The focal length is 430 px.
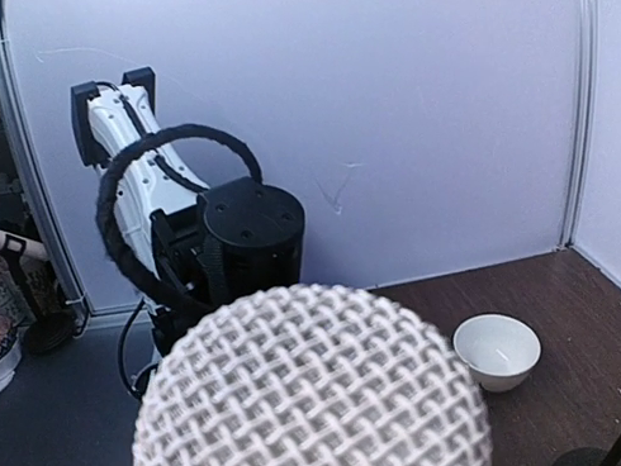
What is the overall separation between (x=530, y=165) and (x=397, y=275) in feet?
1.133

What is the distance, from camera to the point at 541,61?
2.208 feet

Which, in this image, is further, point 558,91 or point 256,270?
point 558,91

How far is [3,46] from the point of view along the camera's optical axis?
0.510 m

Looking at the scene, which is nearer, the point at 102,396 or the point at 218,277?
the point at 218,277

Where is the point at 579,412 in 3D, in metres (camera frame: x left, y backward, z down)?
(-0.353, -0.451, 0.230)

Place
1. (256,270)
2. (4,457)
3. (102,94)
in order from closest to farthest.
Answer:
1. (256,270)
2. (102,94)
3. (4,457)

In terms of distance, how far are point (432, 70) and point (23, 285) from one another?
792 millimetres

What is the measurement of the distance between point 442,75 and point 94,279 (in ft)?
2.345

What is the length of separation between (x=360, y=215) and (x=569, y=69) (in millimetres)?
507

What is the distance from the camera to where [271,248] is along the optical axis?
0.221 m

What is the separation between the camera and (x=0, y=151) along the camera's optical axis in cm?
98.5

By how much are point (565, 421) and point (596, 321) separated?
0.753ft

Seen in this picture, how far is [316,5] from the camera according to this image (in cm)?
58.8

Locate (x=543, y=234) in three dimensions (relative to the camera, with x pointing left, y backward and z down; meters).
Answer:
(-0.502, -0.837, 0.001)

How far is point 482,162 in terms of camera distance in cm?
74.6

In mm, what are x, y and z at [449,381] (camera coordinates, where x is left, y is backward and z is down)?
(-21, -60, 22)

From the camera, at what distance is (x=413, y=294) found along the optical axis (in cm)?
72.5

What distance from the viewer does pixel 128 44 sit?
56.6cm

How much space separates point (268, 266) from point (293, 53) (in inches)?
19.15

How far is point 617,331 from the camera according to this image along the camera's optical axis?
561 mm

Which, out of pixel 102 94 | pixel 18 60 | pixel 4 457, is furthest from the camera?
pixel 18 60

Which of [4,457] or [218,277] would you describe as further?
[4,457]
